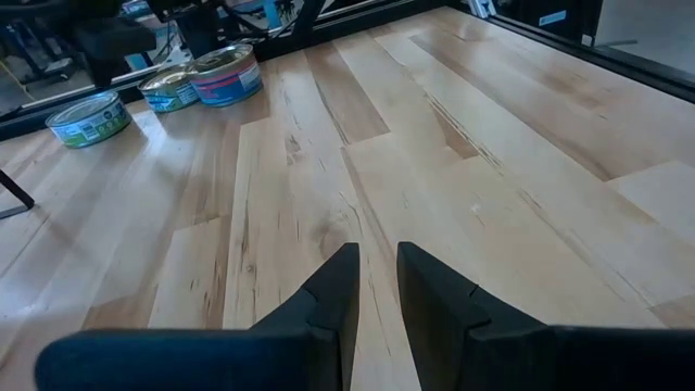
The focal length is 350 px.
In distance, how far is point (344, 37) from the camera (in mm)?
518

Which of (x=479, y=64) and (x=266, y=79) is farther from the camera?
(x=266, y=79)

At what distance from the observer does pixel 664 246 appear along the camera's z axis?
0.16 m

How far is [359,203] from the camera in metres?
0.23

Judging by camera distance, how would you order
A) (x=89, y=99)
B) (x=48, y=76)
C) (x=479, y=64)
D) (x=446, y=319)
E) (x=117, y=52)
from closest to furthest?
1. (x=446, y=319)
2. (x=117, y=52)
3. (x=479, y=64)
4. (x=89, y=99)
5. (x=48, y=76)

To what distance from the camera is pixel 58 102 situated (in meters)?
0.55

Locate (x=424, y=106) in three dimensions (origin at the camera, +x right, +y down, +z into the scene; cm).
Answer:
(6.4, -7.9, 30.5)

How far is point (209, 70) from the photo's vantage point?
1.337ft

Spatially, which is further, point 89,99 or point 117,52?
point 89,99

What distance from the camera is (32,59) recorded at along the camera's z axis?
4.30 metres

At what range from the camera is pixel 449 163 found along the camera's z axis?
0.24 metres

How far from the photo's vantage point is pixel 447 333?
0.218 feet

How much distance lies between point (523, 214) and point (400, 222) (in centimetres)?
6.7

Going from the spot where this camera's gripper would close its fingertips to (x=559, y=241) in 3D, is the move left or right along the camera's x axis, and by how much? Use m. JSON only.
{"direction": "right", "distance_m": 0.093}

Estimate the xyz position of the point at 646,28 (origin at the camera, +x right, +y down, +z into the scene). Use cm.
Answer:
(173.8, -99.4, 203.9)

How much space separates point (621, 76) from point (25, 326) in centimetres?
44.6

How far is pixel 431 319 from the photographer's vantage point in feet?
0.24

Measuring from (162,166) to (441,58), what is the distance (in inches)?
12.06

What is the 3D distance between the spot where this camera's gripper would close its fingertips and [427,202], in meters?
0.11

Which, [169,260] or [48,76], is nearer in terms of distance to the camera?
[169,260]

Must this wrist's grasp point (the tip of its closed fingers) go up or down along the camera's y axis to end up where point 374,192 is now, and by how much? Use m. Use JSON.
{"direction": "up", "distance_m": 0.023}

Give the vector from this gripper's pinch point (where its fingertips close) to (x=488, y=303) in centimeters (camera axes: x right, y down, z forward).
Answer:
(1.6, 0.1, -4.3)

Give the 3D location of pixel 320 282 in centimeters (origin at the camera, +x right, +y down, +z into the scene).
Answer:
(-0.6, 1.8, 7.6)

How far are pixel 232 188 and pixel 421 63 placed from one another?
0.24 m

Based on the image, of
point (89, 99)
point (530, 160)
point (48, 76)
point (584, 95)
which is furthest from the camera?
point (48, 76)

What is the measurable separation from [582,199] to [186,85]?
1.428ft

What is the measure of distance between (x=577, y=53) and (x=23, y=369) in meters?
0.46
